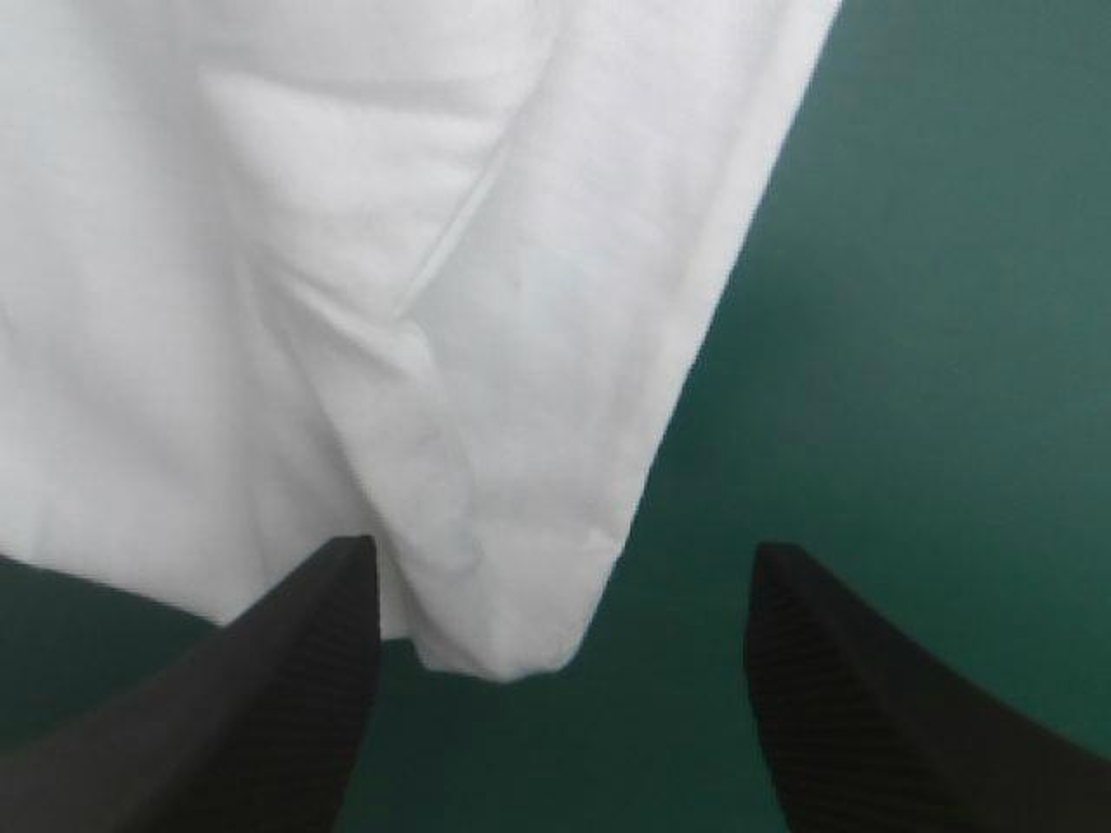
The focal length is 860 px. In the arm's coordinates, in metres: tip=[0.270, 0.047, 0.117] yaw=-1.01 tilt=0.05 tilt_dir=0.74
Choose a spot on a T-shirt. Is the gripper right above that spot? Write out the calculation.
T-shirt: pixel (506, 592)
Going straight down, the gripper lands at: (562, 496)
Gap right in the image ~ -0.010 m
Gap up in the image ~ -0.017 m
Image right, in the arm's axes = (cos(yaw), sin(yaw)) = (cos(-1.01), sin(-1.01)) = (0.532, -0.847)
Image up, in the arm's axes = (-sin(yaw), cos(yaw)) = (0.847, 0.532)
Move = gap right * image right + gap up * image up = -0.010 * (0.532, -0.847) + (-0.017) * (0.847, 0.532) = (-0.020, -0.001) m
New position = tip + move = (0.270, 0.047) + (-0.020, -0.001) = (0.250, 0.046) m
Length of the move = sqrt((-0.020)**2 + (-0.001)**2) = 0.02002 m
Lined up (within 0.02 m)? 0.02002 >= 0.02, so no
